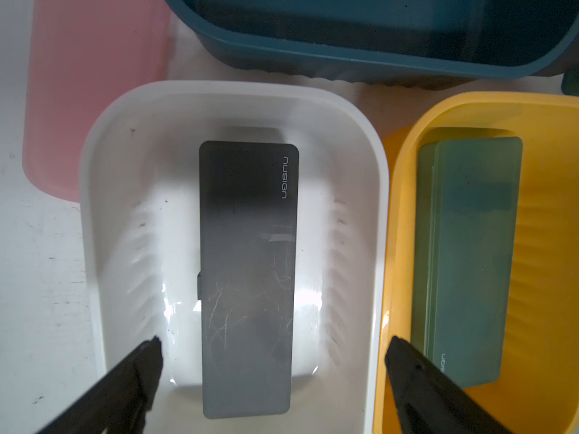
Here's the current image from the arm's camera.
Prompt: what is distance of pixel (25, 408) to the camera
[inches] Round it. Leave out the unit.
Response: 7

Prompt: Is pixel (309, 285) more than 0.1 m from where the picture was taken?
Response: Yes

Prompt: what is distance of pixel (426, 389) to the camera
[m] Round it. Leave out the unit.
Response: 0.08

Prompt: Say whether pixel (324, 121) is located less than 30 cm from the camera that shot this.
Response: Yes

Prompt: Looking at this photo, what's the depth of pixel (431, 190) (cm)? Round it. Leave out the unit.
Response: 19

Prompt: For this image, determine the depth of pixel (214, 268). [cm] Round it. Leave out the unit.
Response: 17

